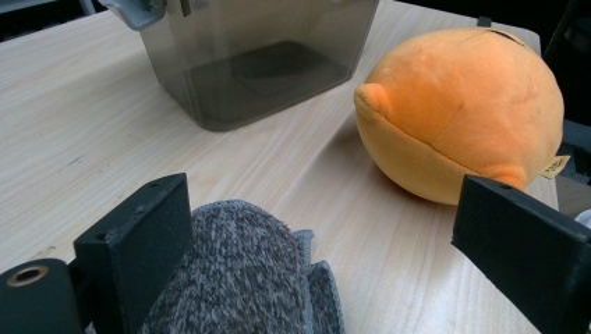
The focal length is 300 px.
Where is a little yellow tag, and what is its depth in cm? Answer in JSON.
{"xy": [556, 164], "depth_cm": 18.8}
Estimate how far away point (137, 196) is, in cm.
7.8
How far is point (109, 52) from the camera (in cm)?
36.4
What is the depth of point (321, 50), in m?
0.281
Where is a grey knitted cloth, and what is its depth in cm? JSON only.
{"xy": [247, 287], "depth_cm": 13.4}
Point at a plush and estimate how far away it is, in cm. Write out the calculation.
Position in the image: (459, 96)
Edges: (361, 135), (560, 93)
Apparent size = √((560 − 361)² + (135 − 93)²) = 203 px
Real size ≈ 12.3 cm
Depth = focal length × real size / apparent size = 300 × 12.3 / 203 = 18.2 cm
